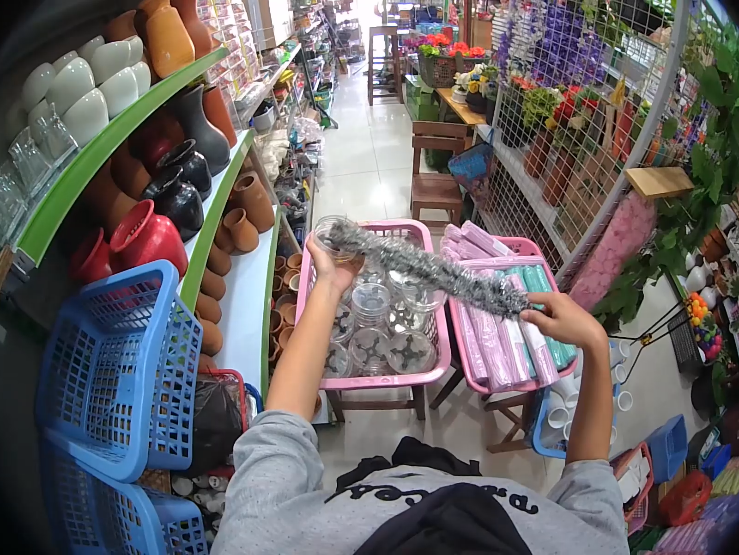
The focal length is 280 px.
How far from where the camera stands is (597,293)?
0.703 m

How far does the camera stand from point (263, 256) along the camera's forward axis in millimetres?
1041

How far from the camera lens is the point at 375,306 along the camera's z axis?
2.141 ft

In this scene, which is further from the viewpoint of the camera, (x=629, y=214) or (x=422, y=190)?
(x=422, y=190)

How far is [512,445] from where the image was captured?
3.114ft

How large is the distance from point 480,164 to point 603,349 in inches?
52.31

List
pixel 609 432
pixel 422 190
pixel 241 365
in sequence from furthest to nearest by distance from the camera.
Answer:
pixel 422 190 → pixel 241 365 → pixel 609 432

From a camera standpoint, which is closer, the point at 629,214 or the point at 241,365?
the point at 629,214

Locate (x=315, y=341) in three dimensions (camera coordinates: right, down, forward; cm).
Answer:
(-7.8, 9.3, 40.1)

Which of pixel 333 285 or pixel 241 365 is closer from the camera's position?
pixel 333 285

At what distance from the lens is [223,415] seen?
1.609ft

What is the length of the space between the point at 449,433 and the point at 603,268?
3.322ft

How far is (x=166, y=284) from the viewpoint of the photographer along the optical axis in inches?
11.99

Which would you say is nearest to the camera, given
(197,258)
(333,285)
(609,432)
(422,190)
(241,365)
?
(609,432)

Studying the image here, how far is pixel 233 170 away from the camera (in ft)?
2.419

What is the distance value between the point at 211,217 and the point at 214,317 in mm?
415

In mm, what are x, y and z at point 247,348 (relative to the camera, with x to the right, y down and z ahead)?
(-389, 226, 826)

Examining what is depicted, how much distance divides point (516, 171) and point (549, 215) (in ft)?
1.021

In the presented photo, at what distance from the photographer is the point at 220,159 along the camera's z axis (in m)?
0.695

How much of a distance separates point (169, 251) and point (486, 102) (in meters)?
1.739

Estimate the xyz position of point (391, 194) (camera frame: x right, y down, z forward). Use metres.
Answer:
(0.173, -0.651, 2.156)

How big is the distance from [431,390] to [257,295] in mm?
899

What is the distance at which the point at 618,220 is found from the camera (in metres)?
0.546
